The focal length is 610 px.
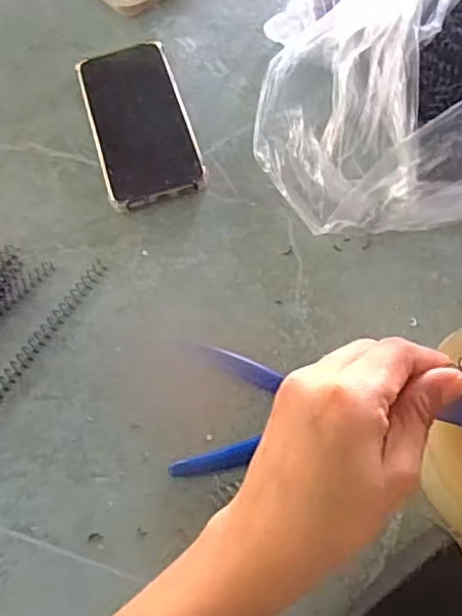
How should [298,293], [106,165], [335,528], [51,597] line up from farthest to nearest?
[106,165] → [298,293] → [51,597] → [335,528]

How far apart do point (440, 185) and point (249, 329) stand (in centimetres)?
17.3

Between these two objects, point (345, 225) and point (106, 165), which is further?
point (106, 165)

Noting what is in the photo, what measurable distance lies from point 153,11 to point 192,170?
0.22 meters

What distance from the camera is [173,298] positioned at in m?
0.45

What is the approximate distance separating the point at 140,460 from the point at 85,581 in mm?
73

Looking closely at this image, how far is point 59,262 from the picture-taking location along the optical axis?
0.47m

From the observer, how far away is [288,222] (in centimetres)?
47.0

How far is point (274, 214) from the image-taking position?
1.557 feet

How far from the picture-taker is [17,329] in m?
0.45

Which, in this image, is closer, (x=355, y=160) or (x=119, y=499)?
(x=119, y=499)

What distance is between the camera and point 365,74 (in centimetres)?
47.1

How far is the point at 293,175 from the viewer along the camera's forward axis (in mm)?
477

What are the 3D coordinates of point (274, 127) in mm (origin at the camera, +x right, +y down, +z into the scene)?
(36, -149, 491)

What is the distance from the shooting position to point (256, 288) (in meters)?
0.45

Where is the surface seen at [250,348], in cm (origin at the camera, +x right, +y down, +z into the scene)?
(1.4, 2.7, 42.7)

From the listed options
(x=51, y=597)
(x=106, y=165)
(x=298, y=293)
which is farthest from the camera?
(x=106, y=165)

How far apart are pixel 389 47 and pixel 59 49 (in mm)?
321

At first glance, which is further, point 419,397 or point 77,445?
point 77,445

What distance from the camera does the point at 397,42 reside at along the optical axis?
0.46 metres

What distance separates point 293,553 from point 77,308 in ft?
0.88

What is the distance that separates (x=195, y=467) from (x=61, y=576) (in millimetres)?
100

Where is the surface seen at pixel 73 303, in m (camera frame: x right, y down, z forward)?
(-0.116, -0.004, 0.451)
